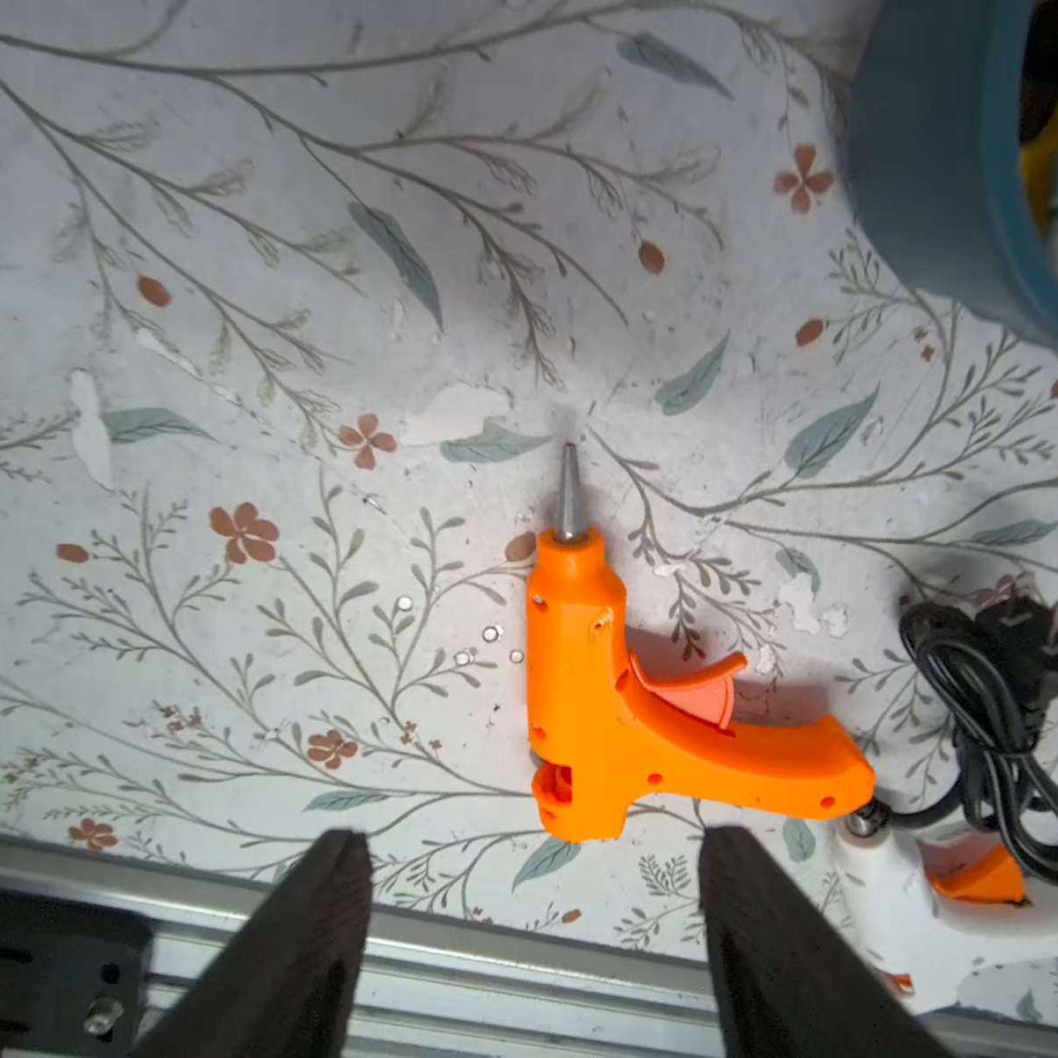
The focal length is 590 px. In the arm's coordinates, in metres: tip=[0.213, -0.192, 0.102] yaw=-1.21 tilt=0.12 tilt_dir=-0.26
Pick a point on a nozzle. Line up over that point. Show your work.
Nozzle: pixel (569, 497)
Where the gripper would land: (546, 603)
Gap right in the image ≈ 0.007 m
Gap up in the image ≈ 0.025 m
Image right, in the arm's axes = (cos(yaw), sin(yaw)) = (cos(-1.21), sin(-1.21)) = (0.353, -0.936)
Image up, in the arm's axes = (-sin(yaw), cos(yaw)) = (0.936, 0.353)
Move = gap right · image right + gap up · image up = 0.007 · (0.353, -0.936) + 0.025 · (0.936, 0.353) = (0.026, 0.002) m
New position = tip + move = (0.213, -0.192) + (0.026, 0.002) = (0.239, -0.190) m
Distance to move = √(0.026² + 0.002²) = 0.026 m
Lined up before the move (within 0.02 m)? 0.026 ≥ 0.02, so no
